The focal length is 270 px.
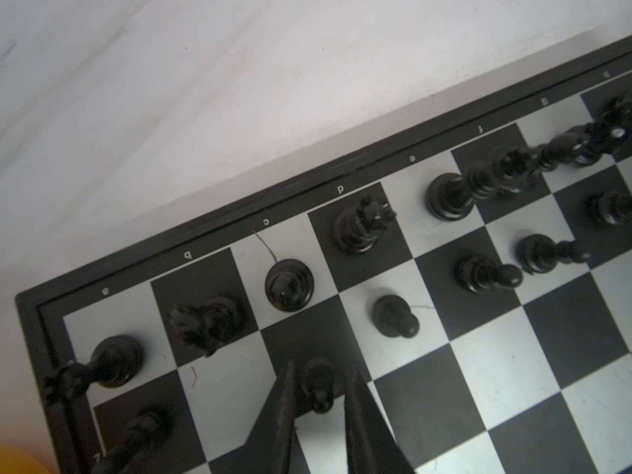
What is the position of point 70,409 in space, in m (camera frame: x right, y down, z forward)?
(-0.097, 0.063, 0.108)

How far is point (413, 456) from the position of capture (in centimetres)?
10.7

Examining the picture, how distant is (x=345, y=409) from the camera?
0.340 ft

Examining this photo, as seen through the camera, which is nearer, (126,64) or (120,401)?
(120,401)

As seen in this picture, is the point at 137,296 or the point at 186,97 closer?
the point at 137,296

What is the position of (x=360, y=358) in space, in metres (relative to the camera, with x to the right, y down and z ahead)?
(0.018, 0.047, 0.111)

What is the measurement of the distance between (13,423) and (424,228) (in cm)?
20.4

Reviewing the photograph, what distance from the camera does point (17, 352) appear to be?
0.129m

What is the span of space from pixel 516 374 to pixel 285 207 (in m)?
0.118

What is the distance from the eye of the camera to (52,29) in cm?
14.6

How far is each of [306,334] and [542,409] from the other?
0.102 metres

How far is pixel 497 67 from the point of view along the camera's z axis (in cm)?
14.7

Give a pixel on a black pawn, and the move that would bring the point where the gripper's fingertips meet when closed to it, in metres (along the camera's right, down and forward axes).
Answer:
(317,383), offset (0.000, 0.003, 0.006)

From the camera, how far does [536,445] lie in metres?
0.109

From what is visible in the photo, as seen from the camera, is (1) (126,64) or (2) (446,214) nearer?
(2) (446,214)

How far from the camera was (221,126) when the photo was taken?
14.1 centimetres

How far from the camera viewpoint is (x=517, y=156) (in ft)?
0.244
